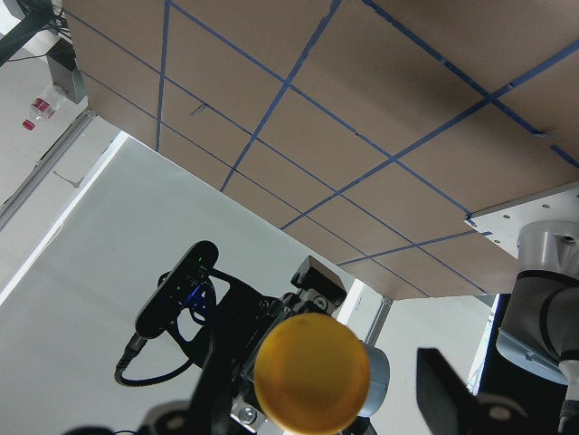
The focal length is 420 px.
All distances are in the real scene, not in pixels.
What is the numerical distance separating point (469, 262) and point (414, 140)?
0.434 m

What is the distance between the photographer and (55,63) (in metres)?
1.187

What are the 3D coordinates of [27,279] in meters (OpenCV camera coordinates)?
(-1.400, 0.329, 2.226)

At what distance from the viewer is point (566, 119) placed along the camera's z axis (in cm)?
53.6

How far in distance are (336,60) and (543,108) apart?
292 millimetres

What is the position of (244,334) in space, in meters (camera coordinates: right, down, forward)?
(-0.033, 0.084, 0.301)

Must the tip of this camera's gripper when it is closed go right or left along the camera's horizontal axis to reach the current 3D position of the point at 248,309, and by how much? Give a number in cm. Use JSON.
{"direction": "left", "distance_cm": 4.3}

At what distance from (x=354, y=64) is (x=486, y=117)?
20.5cm

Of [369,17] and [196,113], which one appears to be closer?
[369,17]

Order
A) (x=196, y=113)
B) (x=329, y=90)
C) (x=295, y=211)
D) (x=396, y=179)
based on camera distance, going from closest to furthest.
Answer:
(x=329, y=90)
(x=396, y=179)
(x=196, y=113)
(x=295, y=211)

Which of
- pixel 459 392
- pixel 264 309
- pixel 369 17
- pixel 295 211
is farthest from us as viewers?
pixel 295 211

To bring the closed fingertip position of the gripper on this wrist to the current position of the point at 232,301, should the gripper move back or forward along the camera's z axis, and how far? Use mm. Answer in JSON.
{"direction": "forward", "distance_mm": 151}

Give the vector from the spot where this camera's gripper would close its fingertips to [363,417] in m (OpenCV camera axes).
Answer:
(0.069, 0.166, 0.312)

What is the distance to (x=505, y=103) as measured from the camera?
0.560 m

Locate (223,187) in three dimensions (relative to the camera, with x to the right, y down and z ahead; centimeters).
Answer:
(-21.6, -9.7, 134.9)

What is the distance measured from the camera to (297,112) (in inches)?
31.71

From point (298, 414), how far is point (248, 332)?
166 mm

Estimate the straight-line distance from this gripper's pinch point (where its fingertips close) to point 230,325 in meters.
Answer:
0.155

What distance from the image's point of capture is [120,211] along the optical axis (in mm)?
2388

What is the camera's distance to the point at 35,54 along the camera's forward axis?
1.168m

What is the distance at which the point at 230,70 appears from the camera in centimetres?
79.1

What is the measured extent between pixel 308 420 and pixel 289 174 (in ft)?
3.048

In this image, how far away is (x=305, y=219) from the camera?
1266 mm

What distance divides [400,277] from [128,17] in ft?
3.281

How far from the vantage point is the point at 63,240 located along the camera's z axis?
2.299 metres

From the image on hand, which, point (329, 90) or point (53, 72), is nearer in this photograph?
point (329, 90)

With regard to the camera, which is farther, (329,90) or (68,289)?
(68,289)
